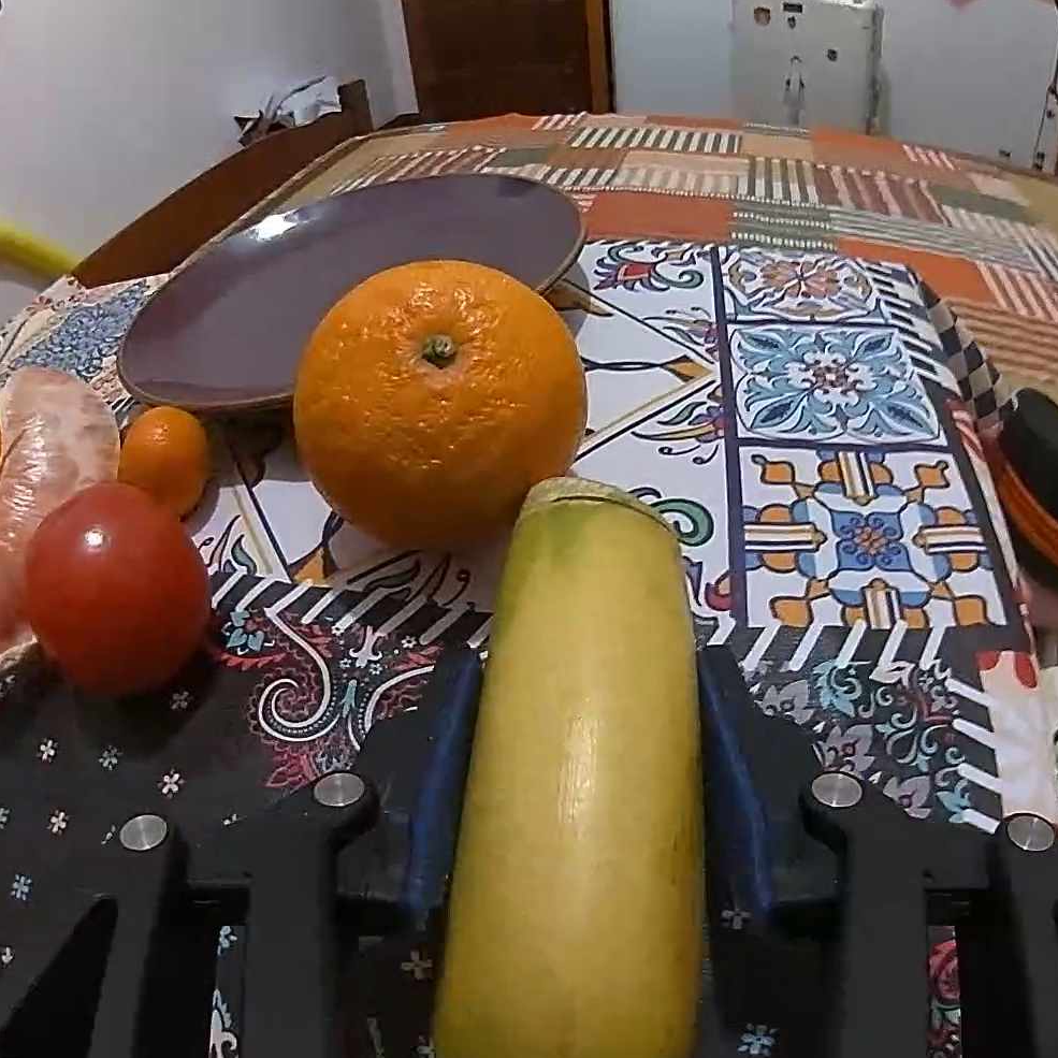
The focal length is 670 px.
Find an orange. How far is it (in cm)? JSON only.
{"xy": [440, 390], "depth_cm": 12.4}
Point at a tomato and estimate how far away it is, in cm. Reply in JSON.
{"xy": [118, 598], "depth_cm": 11.1}
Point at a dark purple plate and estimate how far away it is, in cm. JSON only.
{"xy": [220, 336], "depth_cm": 23.5}
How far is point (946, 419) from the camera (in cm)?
18.2
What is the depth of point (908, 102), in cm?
156.2
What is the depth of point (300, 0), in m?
1.64
